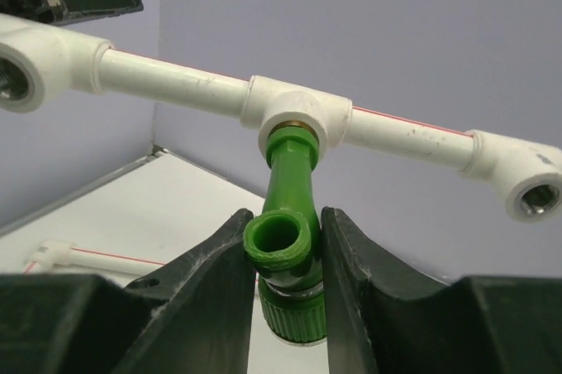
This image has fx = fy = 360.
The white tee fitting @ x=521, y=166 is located 5.9 inches from the end effector's fingertips.
